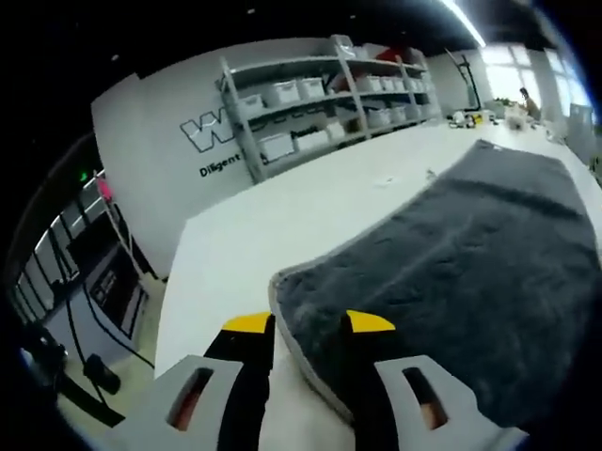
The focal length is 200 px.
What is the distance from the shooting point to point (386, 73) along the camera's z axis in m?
2.90

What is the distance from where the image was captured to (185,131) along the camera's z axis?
1.92m

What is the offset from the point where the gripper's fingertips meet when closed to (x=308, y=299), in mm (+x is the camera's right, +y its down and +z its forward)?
(7, 16, 45)

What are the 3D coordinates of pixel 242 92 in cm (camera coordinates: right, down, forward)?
(-79.4, -168.4, 205.8)

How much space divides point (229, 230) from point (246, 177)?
86.28 inches

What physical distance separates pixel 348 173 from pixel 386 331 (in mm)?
505

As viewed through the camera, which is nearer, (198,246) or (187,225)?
(198,246)

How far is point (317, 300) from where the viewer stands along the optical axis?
0.17 metres

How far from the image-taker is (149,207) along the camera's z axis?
69.59 inches

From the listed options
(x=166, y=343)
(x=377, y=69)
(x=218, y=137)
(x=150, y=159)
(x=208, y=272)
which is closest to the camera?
(x=166, y=343)

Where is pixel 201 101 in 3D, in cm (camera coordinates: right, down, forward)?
(-128.2, -154.3, 190.3)

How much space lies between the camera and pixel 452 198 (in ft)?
0.77

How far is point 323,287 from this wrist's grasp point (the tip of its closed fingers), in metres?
0.06

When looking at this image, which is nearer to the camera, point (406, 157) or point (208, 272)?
point (208, 272)

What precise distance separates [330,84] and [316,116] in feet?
2.19

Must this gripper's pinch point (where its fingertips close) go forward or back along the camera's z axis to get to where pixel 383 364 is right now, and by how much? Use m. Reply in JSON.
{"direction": "back", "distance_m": 0.066}

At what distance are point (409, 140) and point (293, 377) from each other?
36.31 inches

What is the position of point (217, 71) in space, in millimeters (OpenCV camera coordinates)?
(-1135, -2000, 1863)

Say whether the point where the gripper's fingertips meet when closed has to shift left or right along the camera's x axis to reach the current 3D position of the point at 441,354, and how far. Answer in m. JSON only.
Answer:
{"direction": "right", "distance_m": 0.089}

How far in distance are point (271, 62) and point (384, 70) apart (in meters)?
2.46

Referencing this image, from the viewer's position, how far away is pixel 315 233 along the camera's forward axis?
0.30 meters

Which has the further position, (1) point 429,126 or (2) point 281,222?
(1) point 429,126

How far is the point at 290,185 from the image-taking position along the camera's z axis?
630mm

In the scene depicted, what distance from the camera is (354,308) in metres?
0.15

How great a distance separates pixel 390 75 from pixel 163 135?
4167mm

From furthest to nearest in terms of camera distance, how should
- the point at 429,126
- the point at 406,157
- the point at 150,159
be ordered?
the point at 150,159 → the point at 429,126 → the point at 406,157

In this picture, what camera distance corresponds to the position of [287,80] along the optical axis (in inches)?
89.24
